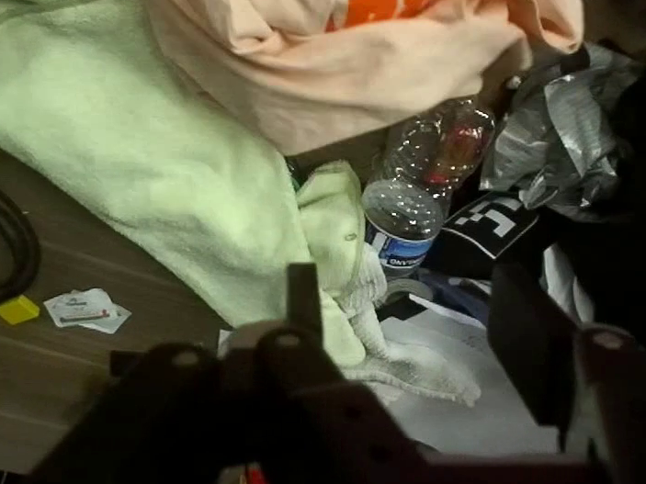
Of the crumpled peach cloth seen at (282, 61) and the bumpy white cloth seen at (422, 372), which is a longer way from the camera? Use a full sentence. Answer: In terms of distance to the camera, between the crumpled peach cloth seen at (282, 61) and the bumpy white cloth seen at (422, 372) the larger belongs to the bumpy white cloth.
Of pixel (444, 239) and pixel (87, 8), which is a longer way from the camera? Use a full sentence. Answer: In terms of distance to the camera, between pixel (444, 239) and pixel (87, 8) the larger belongs to pixel (444, 239).
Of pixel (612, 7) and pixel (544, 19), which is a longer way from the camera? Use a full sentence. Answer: In terms of distance to the camera, between pixel (612, 7) and pixel (544, 19) the larger belongs to pixel (612, 7).
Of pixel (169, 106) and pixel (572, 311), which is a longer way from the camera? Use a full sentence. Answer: In terms of distance to the camera, between pixel (169, 106) and pixel (572, 311) the larger belongs to pixel (572, 311).
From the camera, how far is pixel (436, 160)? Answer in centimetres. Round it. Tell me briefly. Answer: Measured from the camera, pixel (436, 160) is 50 cm away.
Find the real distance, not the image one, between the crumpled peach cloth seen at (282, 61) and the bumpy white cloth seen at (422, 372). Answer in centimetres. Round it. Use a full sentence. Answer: The distance of the crumpled peach cloth seen at (282, 61) from the bumpy white cloth seen at (422, 372) is about 40 cm.
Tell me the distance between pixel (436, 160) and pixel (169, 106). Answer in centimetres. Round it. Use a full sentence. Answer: The segment joining pixel (436, 160) and pixel (169, 106) has a length of 20 cm.
